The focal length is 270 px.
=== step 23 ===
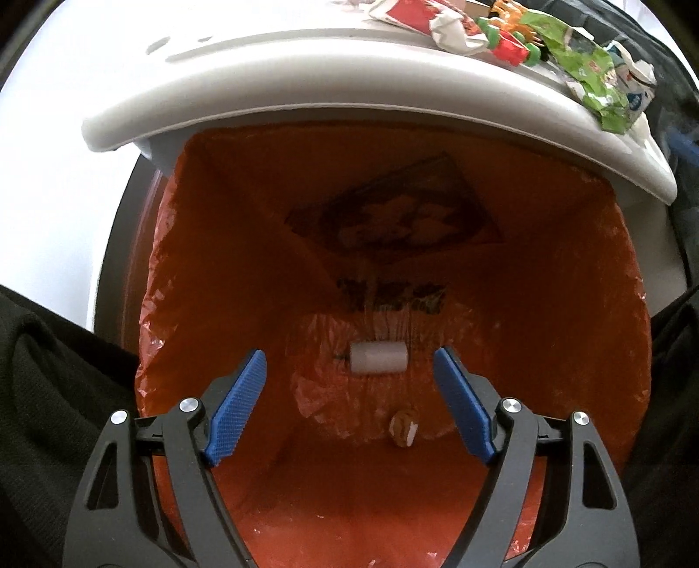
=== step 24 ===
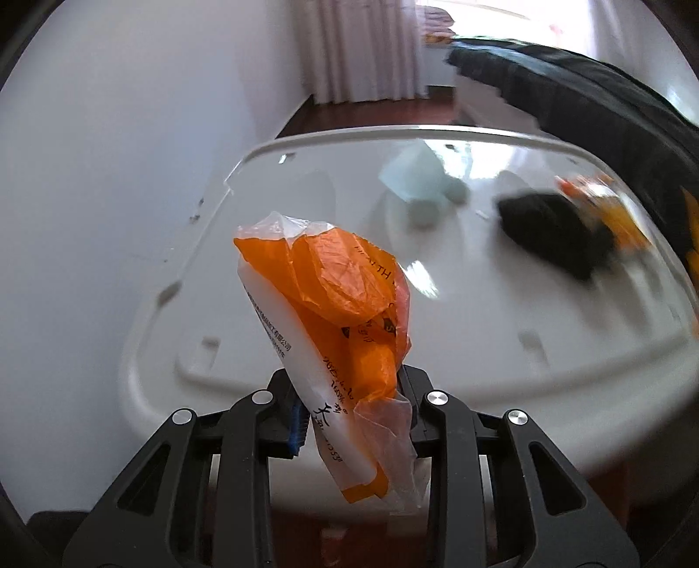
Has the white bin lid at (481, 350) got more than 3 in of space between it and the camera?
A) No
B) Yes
B)
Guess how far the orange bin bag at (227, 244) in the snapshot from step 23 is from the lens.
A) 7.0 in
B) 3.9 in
A)
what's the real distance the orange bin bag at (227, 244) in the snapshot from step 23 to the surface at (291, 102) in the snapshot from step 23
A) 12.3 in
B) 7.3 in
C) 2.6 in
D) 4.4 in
D)
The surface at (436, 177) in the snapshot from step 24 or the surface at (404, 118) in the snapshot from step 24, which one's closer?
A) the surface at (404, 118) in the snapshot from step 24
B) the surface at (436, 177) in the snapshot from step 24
B)
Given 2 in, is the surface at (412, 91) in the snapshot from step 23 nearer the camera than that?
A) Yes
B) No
B)
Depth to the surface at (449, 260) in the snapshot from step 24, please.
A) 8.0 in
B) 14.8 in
A)
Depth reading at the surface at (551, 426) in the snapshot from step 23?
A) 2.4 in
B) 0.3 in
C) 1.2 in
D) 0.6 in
A)
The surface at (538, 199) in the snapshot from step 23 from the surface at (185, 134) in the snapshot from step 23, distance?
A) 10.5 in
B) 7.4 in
A)
